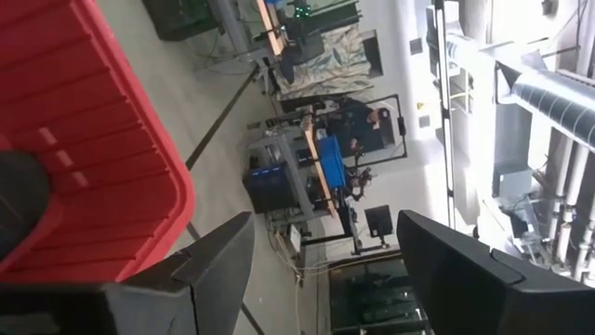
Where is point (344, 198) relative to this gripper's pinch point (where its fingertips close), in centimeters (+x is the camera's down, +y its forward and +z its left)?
(32.9, 341.6, -53.6)

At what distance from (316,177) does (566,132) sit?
2.212 meters

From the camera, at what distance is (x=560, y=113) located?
6.628ft

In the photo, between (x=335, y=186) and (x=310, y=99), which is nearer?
(x=335, y=186)

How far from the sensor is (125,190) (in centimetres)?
37.9

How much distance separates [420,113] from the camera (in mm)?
4179

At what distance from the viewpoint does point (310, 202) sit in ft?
11.626

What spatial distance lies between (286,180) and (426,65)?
2.496 metres

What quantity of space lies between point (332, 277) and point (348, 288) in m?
0.347

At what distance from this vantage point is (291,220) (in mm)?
3612

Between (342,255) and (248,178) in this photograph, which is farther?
(342,255)

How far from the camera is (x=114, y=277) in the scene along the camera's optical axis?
0.265m

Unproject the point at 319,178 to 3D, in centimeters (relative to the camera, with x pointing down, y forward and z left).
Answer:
(10.3, 335.5, -24.1)

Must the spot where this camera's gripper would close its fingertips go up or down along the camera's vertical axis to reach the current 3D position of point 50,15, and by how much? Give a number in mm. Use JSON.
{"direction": "up", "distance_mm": 163}

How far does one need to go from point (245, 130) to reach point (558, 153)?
3158mm

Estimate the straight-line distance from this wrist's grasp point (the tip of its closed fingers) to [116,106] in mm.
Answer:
310

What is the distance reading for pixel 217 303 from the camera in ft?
0.231

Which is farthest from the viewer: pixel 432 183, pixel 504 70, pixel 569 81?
pixel 432 183

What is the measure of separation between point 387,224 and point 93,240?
12.800 feet

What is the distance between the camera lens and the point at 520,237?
330.0 cm

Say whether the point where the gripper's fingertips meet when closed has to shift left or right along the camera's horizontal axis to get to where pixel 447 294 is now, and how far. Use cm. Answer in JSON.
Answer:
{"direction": "right", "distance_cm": 2.8}

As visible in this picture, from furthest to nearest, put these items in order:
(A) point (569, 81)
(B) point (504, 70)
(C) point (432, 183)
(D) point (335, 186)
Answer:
(C) point (432, 183), (D) point (335, 186), (B) point (504, 70), (A) point (569, 81)

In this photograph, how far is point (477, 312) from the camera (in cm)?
6.6

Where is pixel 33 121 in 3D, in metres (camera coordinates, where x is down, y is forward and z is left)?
(-0.055, 0.347, 0.308)

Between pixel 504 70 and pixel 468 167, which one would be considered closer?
pixel 504 70

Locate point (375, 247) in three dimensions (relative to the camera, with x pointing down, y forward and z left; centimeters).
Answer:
(111.0, 423.2, -108.9)

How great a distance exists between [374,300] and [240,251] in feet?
16.257
